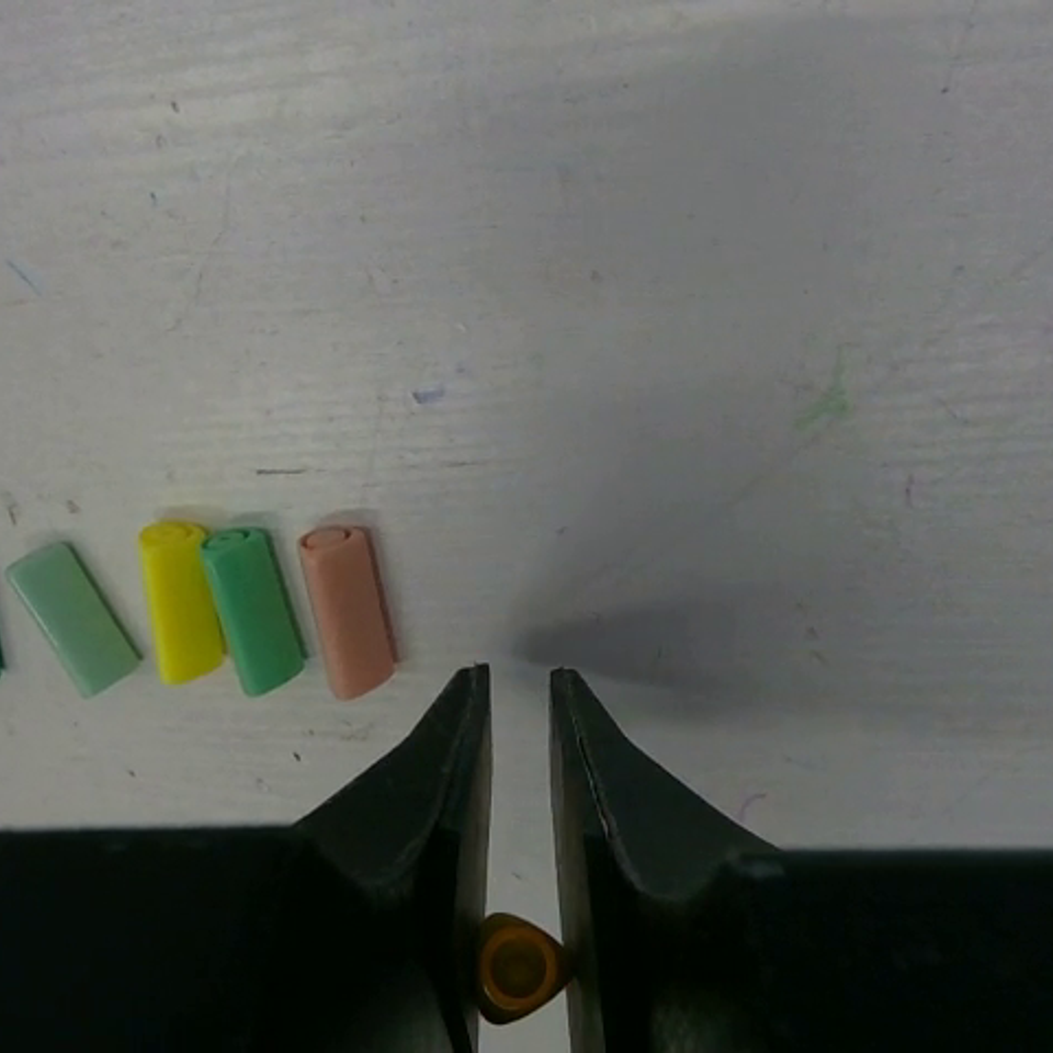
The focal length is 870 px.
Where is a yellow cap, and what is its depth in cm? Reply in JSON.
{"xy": [187, 635], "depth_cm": 16.5}
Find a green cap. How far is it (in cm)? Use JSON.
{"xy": [240, 564], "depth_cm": 15.6}
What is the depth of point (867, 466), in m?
0.130
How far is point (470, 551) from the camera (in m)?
0.153
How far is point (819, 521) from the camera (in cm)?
13.6
